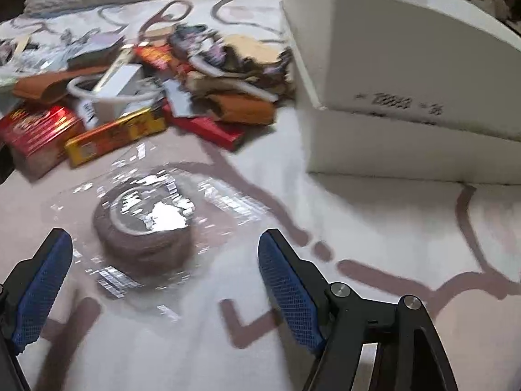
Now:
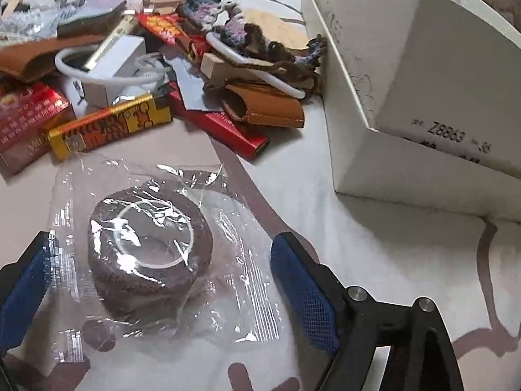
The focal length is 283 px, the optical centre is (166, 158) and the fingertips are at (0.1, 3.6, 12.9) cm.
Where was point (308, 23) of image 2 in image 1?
[285, 41]
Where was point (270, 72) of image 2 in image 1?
[243, 81]
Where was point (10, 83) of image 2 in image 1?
[28, 108]
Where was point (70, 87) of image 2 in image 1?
[81, 108]
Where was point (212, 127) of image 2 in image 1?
[198, 129]
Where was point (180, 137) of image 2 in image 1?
[173, 140]
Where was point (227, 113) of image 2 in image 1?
[210, 117]
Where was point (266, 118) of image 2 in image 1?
[241, 116]
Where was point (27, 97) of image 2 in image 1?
[45, 117]
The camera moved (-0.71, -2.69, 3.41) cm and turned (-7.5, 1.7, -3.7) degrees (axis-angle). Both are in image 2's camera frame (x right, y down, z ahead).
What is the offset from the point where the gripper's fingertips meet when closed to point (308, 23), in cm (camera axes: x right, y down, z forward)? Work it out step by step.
Match in image 1: (285, 41)
Lens distortion: too large to triangulate
Depth by eye ≈ 25.1 cm
Right of the camera ≈ 15.3 cm
Down from the camera ≈ -14.6 cm
From the fingertips = (right, down, depth) - fingertips = (15.3, -14.6, 25.1) - (0.1, 3.6, 12.9) = (15.2, -18.2, 12.2) cm
Between the fingers? no
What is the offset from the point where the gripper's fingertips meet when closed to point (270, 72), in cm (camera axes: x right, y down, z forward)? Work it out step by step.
Match in image 1: (243, 81)
Lens distortion: too large to triangulate
Depth by eye ≈ 15.5 cm
Right of the camera ≈ 6.2 cm
Down from the camera ≈ -5.1 cm
From the fingertips = (right, down, depth) - fingertips = (6.2, -5.1, 15.5) - (0.1, 3.6, 12.9) = (6.1, -8.7, 2.6) cm
Between the fingers? no
